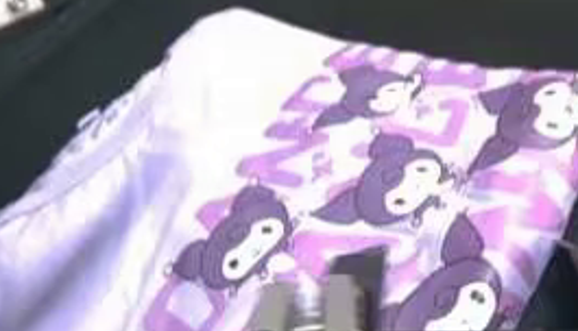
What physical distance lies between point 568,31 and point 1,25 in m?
0.234

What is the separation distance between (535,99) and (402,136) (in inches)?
1.98

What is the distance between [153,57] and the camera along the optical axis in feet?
1.712

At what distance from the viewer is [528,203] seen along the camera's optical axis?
0.225 meters

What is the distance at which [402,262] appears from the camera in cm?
24.4

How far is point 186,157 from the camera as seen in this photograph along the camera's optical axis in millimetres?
283

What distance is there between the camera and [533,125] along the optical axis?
240 millimetres

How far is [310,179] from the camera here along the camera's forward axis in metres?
0.258

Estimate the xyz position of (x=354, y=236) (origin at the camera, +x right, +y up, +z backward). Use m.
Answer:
(0.022, -0.022, -0.233)

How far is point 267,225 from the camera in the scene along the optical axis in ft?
0.818

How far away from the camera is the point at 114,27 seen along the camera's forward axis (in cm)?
60.2

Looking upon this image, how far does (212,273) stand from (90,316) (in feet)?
0.144

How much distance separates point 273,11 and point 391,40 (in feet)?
0.402

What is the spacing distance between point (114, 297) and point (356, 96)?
112 millimetres

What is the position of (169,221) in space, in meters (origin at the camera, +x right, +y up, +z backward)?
(-0.040, -0.019, -0.270)

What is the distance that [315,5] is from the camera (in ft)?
1.513

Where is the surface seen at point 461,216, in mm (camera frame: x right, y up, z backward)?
(54, -16, -222)
